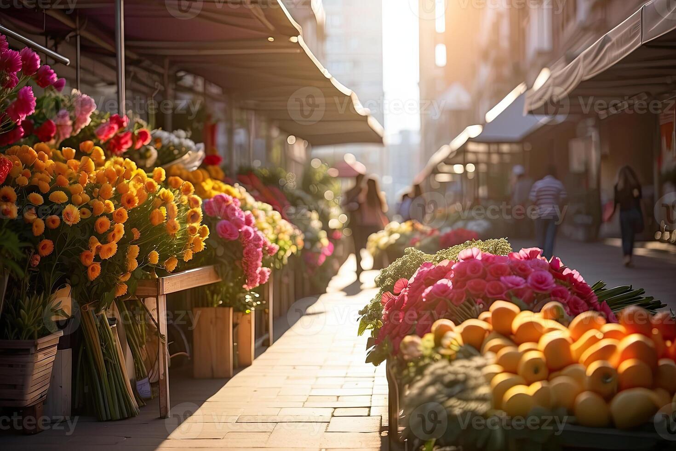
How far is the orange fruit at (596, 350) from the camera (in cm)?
262.3
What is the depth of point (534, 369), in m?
2.611
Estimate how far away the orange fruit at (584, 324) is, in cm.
282.0
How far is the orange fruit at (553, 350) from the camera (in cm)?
266.0
